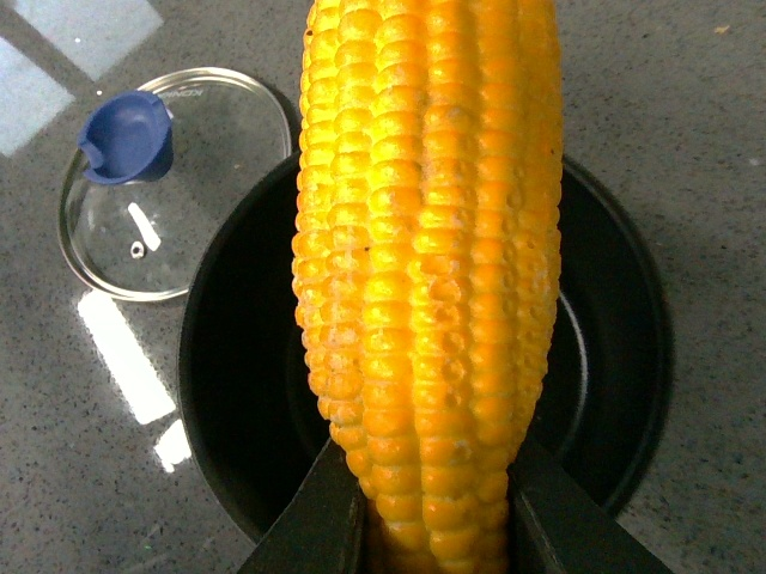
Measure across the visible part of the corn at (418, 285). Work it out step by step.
Real size ≈ 4.5 cm
Edges: (292, 284), (557, 288)
Size in the image = √((557 − 292)² + (288 − 284)²) = 265 px
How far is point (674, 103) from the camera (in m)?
0.254
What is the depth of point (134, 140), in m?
0.268
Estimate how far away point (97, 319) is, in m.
0.292
